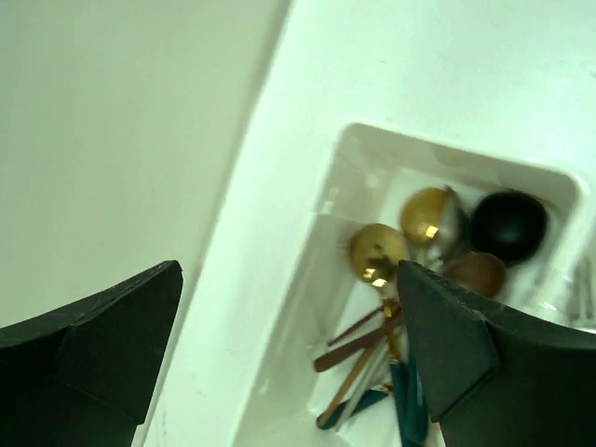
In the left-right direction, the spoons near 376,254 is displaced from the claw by 58 mm to the right.
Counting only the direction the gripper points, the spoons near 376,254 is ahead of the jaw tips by 61 mm.
